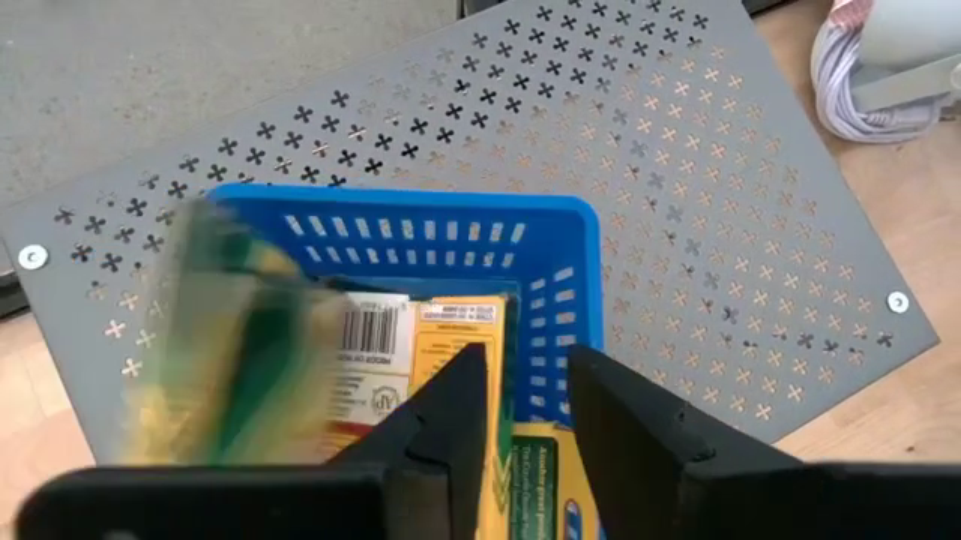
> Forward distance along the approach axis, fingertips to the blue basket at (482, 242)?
The blue basket at (482, 242) is 5.6 cm ahead.
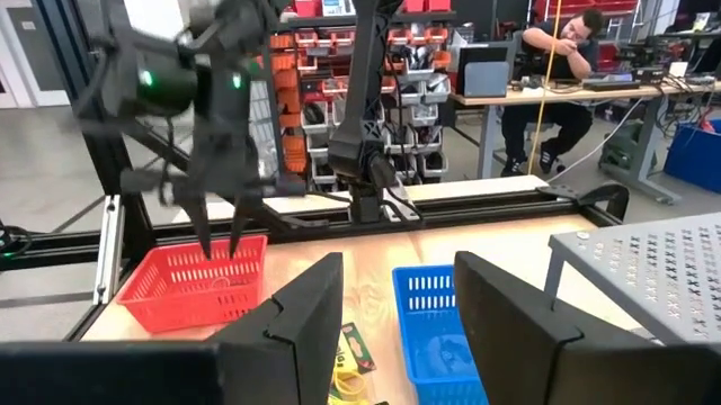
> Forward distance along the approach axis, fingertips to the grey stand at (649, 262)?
The grey stand at (649, 262) is 14.2 cm ahead.
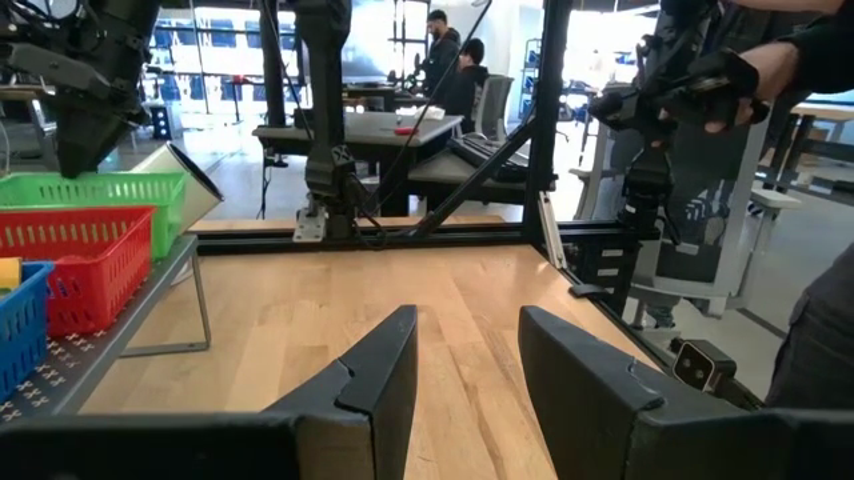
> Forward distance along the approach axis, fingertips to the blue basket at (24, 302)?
The blue basket at (24, 302) is 11.0 cm ahead.
